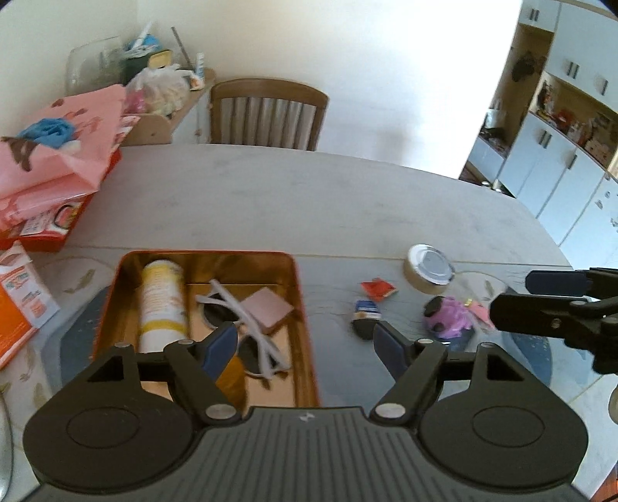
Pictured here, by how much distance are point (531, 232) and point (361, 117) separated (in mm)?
878

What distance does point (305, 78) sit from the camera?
3.323ft

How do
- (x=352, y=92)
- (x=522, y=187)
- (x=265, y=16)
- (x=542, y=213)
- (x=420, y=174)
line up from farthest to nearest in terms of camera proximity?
(x=522, y=187)
(x=542, y=213)
(x=352, y=92)
(x=265, y=16)
(x=420, y=174)

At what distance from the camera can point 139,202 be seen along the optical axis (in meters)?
0.407

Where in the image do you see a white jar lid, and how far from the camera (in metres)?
[429, 267], 0.377 metres

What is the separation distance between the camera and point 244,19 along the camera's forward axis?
791 millimetres

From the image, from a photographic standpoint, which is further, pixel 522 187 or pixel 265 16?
pixel 522 187

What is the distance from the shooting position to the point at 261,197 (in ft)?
1.513

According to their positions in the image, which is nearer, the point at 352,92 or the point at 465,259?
the point at 465,259

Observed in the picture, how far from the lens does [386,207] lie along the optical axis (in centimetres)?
50.2

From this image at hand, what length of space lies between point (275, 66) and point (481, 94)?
3.249ft

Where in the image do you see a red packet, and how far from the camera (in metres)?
(379, 289), 0.340 metres

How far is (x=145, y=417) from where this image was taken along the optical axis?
5.1 cm

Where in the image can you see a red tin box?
(293,293)

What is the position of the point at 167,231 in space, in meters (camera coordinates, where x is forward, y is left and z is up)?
(0.375, 0.196, 0.037)

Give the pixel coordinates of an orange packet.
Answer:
[16, 309]

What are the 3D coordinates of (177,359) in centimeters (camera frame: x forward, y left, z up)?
(8.3, 4.2, -3.3)

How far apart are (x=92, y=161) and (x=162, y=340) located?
0.220m

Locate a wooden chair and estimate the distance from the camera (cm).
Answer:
(269,114), 106.2 cm

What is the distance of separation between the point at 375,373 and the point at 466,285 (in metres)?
0.227

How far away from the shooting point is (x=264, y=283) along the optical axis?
0.330 metres

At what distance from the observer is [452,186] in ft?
2.049
